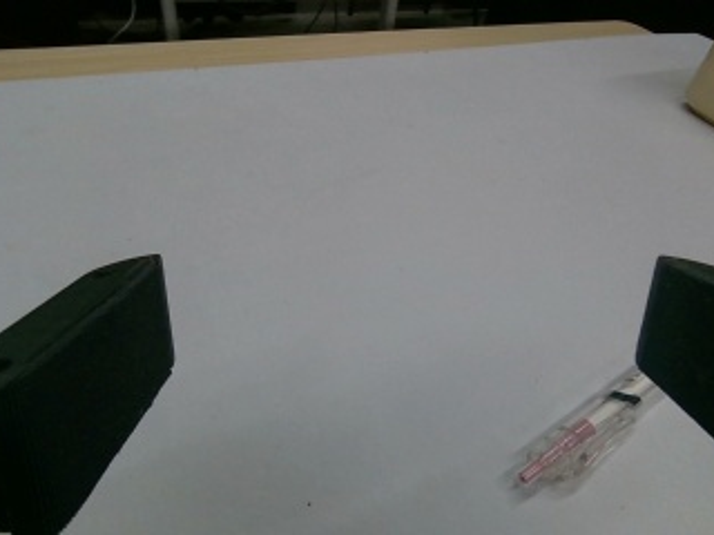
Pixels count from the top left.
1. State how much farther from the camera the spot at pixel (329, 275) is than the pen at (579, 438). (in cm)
5.0 cm.
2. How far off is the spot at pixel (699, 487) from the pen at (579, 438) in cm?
4.9 cm.
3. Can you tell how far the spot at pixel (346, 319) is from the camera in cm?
21.2 cm.
